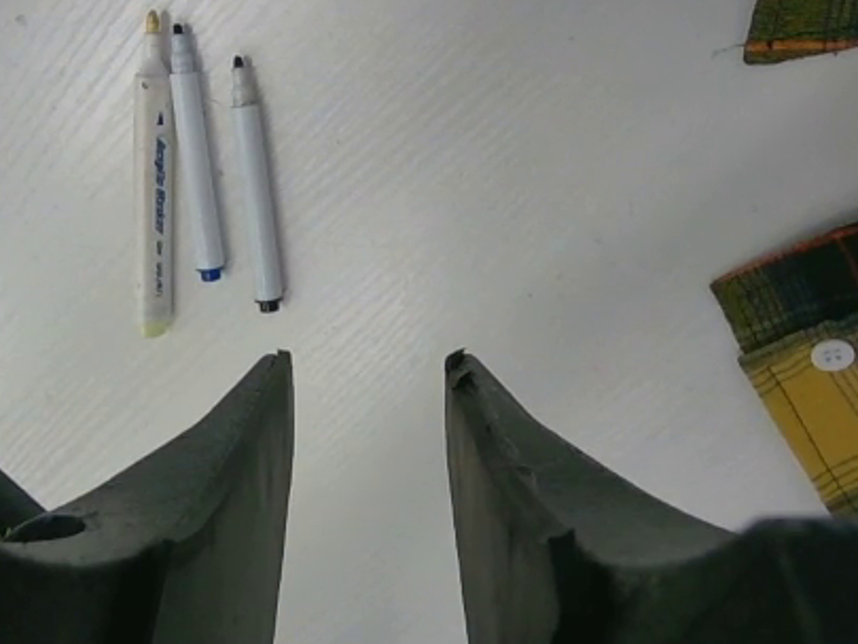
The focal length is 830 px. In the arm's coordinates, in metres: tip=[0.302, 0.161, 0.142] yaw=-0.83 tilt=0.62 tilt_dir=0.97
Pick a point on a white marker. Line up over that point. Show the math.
White marker: at (248, 132)
Spot straight below the gripper: (434, 212)
Error right in the image ≈ -0.061 m
Error up in the image ≈ 0.026 m
Image right, in the arm's axes = (cos(yaw), sin(yaw)) = (cos(-0.83), sin(-0.83)) = (0.675, -0.738)
Image up, in the arm's axes = (-sin(yaw), cos(yaw)) = (0.738, 0.675)
Move = error right × image right + error up × image up = -0.061 × (0.675, -0.738) + 0.026 × (0.738, 0.675) = (-0.022, 0.063) m
Goal = tip + move = (0.302, 0.161) + (-0.022, 0.063) = (0.280, 0.224) m
Length of the move = √((-0.022)² + 0.063²) = 0.067 m
Lined up before the move (within 0.02 m)? 0.067 ≥ 0.02, so no
